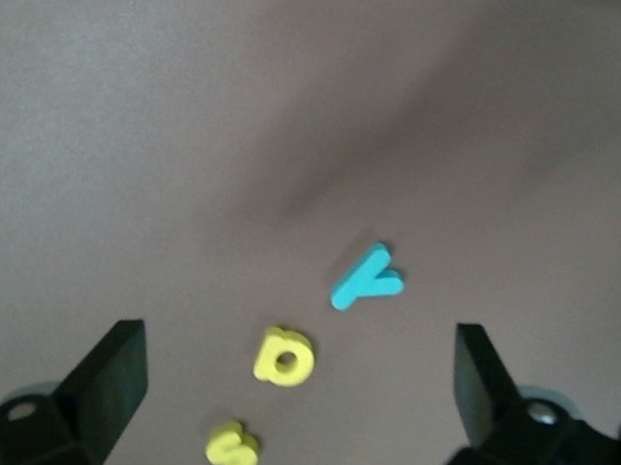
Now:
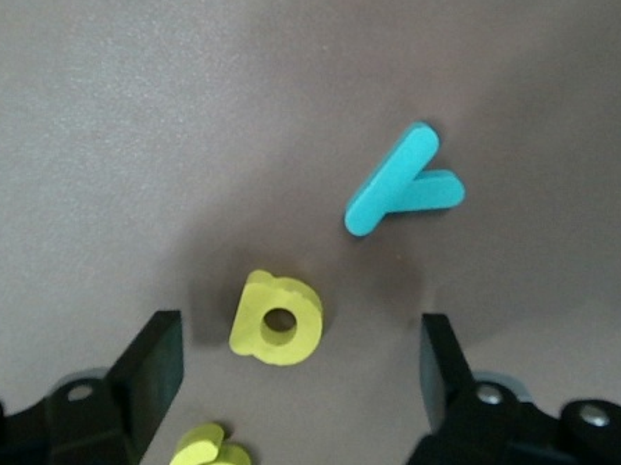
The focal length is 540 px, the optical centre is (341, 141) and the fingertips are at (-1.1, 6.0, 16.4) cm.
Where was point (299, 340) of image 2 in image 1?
[299, 371]
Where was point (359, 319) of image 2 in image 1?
[336, 358]
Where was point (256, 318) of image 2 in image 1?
[272, 357]
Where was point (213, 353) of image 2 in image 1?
[239, 376]
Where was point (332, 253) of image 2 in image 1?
[321, 318]
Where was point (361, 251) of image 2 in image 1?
[340, 319]
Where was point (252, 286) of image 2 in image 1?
[271, 338]
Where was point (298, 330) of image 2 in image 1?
[298, 365]
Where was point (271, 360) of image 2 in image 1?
[280, 382]
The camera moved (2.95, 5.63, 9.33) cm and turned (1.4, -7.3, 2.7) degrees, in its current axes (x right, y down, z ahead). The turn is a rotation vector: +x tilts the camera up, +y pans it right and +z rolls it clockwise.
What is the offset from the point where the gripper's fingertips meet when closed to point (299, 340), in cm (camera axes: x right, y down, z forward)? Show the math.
In image 1: (299, 371)
Lens distortion: small
With the camera's turn undone = (299, 371) rotated by (-1.4, 7.3, -2.7) degrees = (379, 387)
Parallax in x = 379 − 299 = 80 px
Pixels from centre = 379 − 341 = 38 px
Depth = (focal length × move right − pixels from centre × move ahead) ÷ parallax = (540 × 2.95 − 38 × 9.33) ÷ 80 = (1593 − 354.54) ÷ 80 = 1238.46 ÷ 80 = 15.5 cm
Right of the camera = (x − centre x) × depth ÷ focal length = (299 − 341) × 15.5 ÷ 540 = -1.2 cm
Down from the camera = (y − centre y) × depth ÷ focal length = (340 − 141) × 15.5 ÷ 540 = 5.7 cm
Offset = (right, down, depth) − fingertips = (-1.2, 5.7, 15.5) − (-1.1, 6.0, 16.4) = (-0.1, -0.3, -0.9) cm
Is that point where the fingertips would close? yes
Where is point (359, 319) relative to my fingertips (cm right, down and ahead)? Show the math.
In image 1: (336, 358)
Lens distortion: small
With the camera's turn undone = (336, 358) rotated by (-1.4, 7.3, -2.7) degrees = (416, 374)
Parallax in x = 416 − 359 = 57 px
Pixels from centre = 416 − 341 = 75 px
Depth = (focal length × move right − pixels from centre × move ahead) ÷ parallax = (540 × 2.95 − 75 × 9.33) ÷ 57 = (1593 − 699.75) ÷ 57 = 893.25 ÷ 57 = 15.7 cm
Right of the camera = (x − centre x) × depth ÷ focal length = (359 − 341) × 15.7 ÷ 540 = 0.5 cm
Down from the camera = (y − centre y) × depth ÷ focal length = (319 − 141) × 15.7 ÷ 540 = 5.2 cm
Offset = (right, down, depth) − fingertips = (0.5, 5.2, 15.7) − (-1.1, 6.0, 16.4) = (1.6, -0.8, -0.7) cm
Is that point where the fingertips would close? yes
